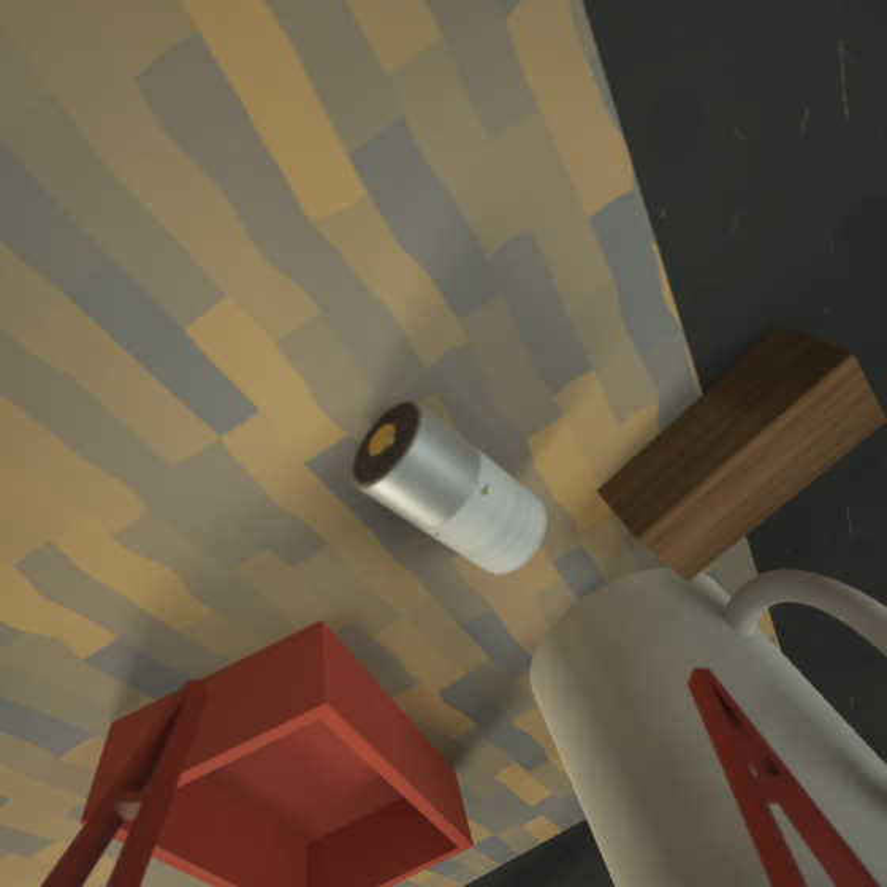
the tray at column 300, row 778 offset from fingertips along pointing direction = 3.3 cm
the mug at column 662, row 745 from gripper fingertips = 7.9 cm
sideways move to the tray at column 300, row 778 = left by 5.7 cm
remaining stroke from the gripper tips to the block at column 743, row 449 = 4.9 cm
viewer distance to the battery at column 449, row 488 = 12.6 cm
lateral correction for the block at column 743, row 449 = right
